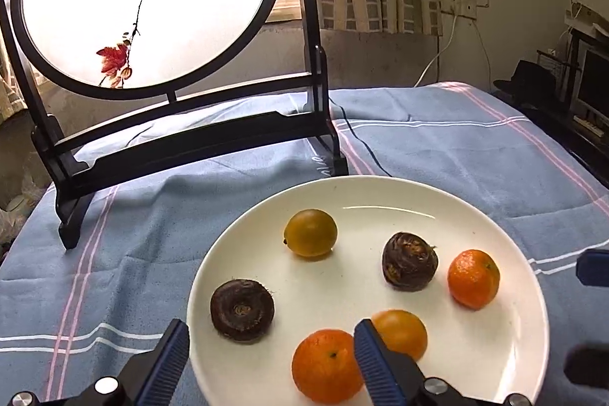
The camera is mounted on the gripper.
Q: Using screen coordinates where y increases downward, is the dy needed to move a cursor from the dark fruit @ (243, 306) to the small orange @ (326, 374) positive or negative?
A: positive
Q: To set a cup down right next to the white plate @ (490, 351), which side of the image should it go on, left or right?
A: right
